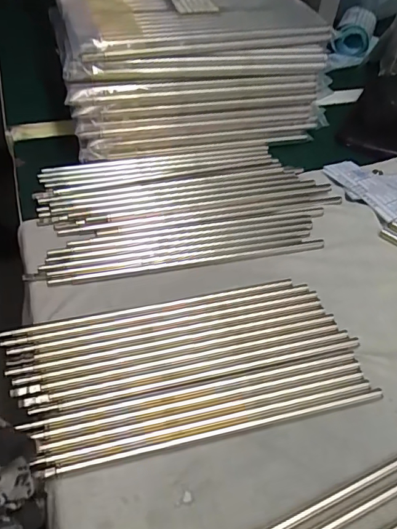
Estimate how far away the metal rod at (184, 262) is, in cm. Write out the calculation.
Endpoints: (46, 279), (322, 241)
Actual span ≈ 23.4 cm
Apparent span = √((322 − 46)² + (279 − 241)²) = 279 px
Focal length ≈ 480 px
Distance from the camera = focal length × actual span / apparent span = 480 × 23.4 / 279 = 40.3 cm
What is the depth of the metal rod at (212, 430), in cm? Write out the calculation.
Endpoints: (44, 471), (380, 391)
Actual span ≈ 22.1 cm
Apparent span = √((380 − 44)² + (471 − 391)²) = 345 px
Distance from the camera = focal length × actual span / apparent span = 480 × 22.1 / 345 = 30.7 cm
